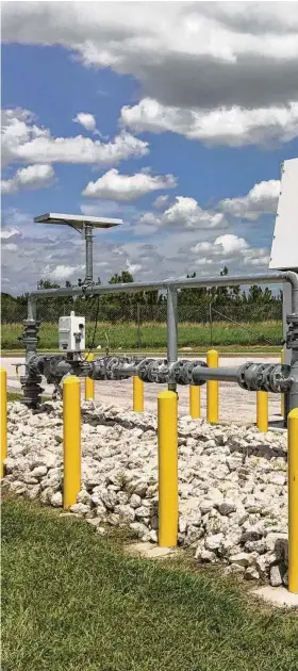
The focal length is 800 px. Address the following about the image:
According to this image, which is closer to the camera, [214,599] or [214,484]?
[214,599]

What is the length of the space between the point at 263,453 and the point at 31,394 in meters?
4.10

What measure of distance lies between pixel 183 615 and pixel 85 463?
3009 millimetres

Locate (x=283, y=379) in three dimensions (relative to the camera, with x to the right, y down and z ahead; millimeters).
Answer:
(1162, 381, 6883)

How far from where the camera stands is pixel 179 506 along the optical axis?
5586 mm

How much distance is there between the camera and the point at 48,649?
3.62 m

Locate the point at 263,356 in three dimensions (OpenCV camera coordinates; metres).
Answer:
(3.79, 0.69, 26.44)

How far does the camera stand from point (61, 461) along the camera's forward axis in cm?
691

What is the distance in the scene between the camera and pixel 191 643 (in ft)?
12.0

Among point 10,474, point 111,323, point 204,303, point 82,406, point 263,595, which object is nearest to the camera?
point 263,595

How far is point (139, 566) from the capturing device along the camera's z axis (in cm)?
470

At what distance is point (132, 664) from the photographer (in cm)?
346

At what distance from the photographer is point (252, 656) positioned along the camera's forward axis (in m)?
3.58

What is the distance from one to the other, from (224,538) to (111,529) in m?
0.99

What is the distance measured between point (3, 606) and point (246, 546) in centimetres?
147

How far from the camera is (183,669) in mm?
3436

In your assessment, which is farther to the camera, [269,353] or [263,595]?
[269,353]

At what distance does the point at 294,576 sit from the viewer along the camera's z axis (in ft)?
14.4

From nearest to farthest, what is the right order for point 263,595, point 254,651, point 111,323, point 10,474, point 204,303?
point 254,651 < point 263,595 < point 10,474 < point 111,323 < point 204,303

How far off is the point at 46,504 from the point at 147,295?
3850 cm

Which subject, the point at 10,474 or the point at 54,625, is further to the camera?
the point at 10,474

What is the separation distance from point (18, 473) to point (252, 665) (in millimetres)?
3826

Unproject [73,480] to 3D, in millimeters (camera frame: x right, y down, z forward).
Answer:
(-578, 1119, 6141)
